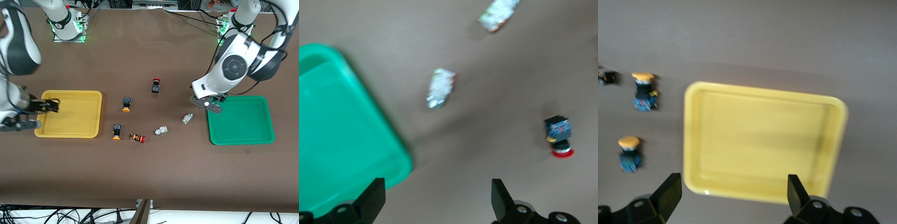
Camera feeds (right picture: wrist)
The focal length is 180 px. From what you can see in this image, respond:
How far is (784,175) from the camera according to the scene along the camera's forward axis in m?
0.439

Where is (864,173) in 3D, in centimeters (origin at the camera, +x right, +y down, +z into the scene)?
(27.7, 14.5, 42.8)

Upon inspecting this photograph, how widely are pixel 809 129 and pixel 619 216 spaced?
0.371 meters

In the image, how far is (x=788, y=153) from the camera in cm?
42.4

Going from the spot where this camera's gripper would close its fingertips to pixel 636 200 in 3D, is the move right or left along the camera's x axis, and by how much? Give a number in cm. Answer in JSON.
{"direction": "left", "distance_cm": 5.8}

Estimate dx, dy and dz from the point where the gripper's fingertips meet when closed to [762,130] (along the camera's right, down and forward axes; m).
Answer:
(0.042, -0.020, 0.248)

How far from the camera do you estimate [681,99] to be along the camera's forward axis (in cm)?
40.4

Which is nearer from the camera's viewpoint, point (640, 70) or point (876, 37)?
point (876, 37)

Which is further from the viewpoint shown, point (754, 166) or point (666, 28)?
point (754, 166)

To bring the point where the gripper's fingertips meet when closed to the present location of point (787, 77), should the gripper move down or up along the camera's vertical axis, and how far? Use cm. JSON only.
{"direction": "up", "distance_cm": 13.4}

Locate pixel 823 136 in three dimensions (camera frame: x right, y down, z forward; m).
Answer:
(0.170, 0.054, 0.410)

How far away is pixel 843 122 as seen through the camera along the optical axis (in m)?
0.372

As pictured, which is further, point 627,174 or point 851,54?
point 627,174

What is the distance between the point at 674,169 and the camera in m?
0.450

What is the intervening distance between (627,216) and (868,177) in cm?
49.7

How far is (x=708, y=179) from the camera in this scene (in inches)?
17.70

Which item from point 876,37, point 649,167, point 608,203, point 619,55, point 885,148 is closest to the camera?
point 876,37

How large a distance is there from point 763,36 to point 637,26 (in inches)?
10.28

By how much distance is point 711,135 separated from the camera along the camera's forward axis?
421 mm

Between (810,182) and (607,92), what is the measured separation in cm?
51.9

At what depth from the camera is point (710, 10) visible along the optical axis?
355 mm

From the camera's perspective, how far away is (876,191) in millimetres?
439

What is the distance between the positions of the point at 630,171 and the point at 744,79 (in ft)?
1.226

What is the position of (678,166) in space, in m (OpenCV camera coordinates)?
(-0.175, 0.133, 0.447)

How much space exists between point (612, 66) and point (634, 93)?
72 millimetres

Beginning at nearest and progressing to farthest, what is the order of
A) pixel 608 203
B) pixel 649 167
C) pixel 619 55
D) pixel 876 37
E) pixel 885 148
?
pixel 876 37, pixel 619 55, pixel 885 148, pixel 649 167, pixel 608 203

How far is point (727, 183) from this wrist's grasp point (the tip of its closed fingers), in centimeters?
30.9
